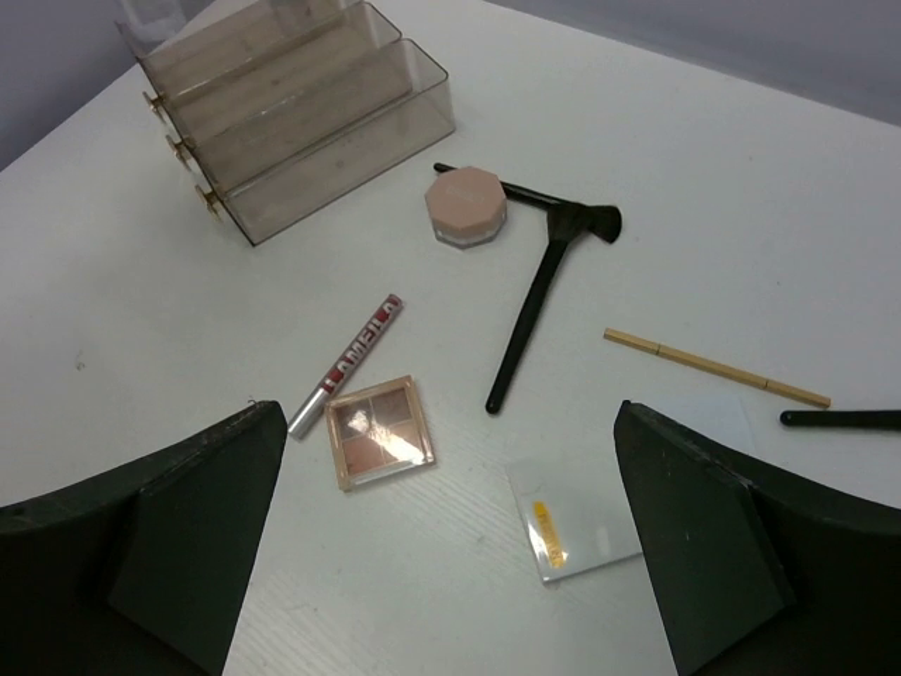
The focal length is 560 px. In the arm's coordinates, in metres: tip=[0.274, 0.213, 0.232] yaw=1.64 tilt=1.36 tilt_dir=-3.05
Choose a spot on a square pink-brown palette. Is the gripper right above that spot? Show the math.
Square pink-brown palette: at (379, 430)
Going straight down, the gripper lands at: (496, 544)
Offset right in the picture ≈ -0.079 m
Offset up in the picture ≈ 0.078 m
Picture right, in the arm's axes = (cos(yaw), sin(yaw)) = (cos(1.64), sin(1.64)) = (-0.069, 0.998)
Picture up, in the arm's axes = (-sin(yaw), cos(yaw)) = (-0.998, -0.069)
Move = offset right · picture right + offset up · picture up = -0.079 · (-0.069, 0.998) + 0.078 · (-0.998, -0.069) = (-0.072, -0.084) m
New position = tip + move = (0.274, 0.213) + (-0.072, -0.084) = (0.202, 0.129) m
Distance to move = √((-0.072)² + (-0.084)²) = 0.111 m
Lined up (within 0.02 m)? 0.111 ≥ 0.02, so no
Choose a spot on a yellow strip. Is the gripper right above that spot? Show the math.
Yellow strip: at (548, 535)
Going straight down, the gripper lands at: (496, 544)
Offset right in the picture ≈ 0.033 m
Offset up in the picture ≈ 0.003 m
Picture right, in the arm's axes = (cos(yaw), sin(yaw)) = (cos(1.64), sin(1.64)) = (-0.069, 0.998)
Picture up, in the arm's axes = (-sin(yaw), cos(yaw)) = (-0.998, -0.069)
Move = offset right · picture right + offset up · picture up = 0.033 · (-0.069, 0.998) + 0.003 · (-0.998, -0.069) = (-0.005, 0.033) m
New position = tip + move = (0.274, 0.213) + (-0.005, 0.033) = (0.269, 0.246) m
Distance to move = √((-0.005)² + 0.033²) = 0.033 m
Lined up (within 0.02 m)? 0.033 ≥ 0.02, so no
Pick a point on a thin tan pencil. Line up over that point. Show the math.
Thin tan pencil: at (714, 366)
Going straight down, the gripper lands at: (496, 544)
Offset right in the picture ≈ 0.157 m
Offset up in the picture ≈ 0.112 m
Picture right, in the arm's axes = (cos(yaw), sin(yaw)) = (cos(1.64), sin(1.64)) = (-0.069, 0.998)
Picture up, in the arm's axes = (-sin(yaw), cos(yaw)) = (-0.998, -0.069)
Move = offset right · picture right + offset up · picture up = 0.157 · (-0.069, 0.998) + 0.112 · (-0.998, -0.069) = (-0.123, 0.149) m
New position = tip + move = (0.274, 0.213) + (-0.123, 0.149) = (0.151, 0.362) m
Distance to move = √((-0.123)² + 0.149²) = 0.193 m
Already lined up (within 0.02 m)? 0.193 ≥ 0.02, so no
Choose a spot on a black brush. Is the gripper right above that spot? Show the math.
Black brush: at (537, 303)
Going straight down, the gripper lands at: (496, 544)
Offset right in the picture ≈ 0.039 m
Offset up in the picture ≈ 0.170 m
Picture right, in the arm's axes = (cos(yaw), sin(yaw)) = (cos(1.64), sin(1.64)) = (-0.069, 0.998)
Picture up, in the arm's axes = (-sin(yaw), cos(yaw)) = (-0.998, -0.069)
Move = offset right · picture right + offset up · picture up = 0.039 · (-0.069, 0.998) + 0.170 · (-0.998, -0.069) = (-0.172, 0.027) m
New position = tip + move = (0.274, 0.213) + (-0.172, 0.027) = (0.102, 0.240) m
Distance to move = √((-0.172)² + 0.027²) = 0.174 m
Lined up (within 0.02 m)? 0.174 ≥ 0.02, so no
